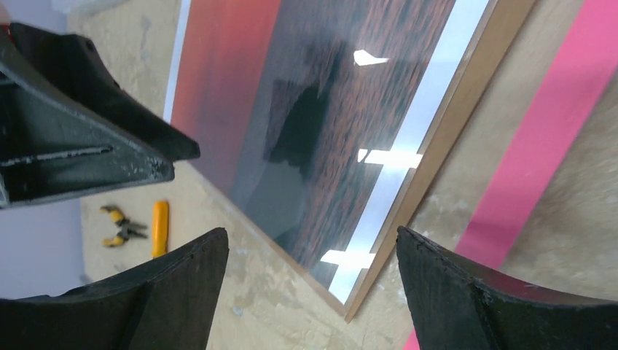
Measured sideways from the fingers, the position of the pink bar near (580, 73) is 11 centimetres right.
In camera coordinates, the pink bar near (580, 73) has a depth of 13 centimetres.
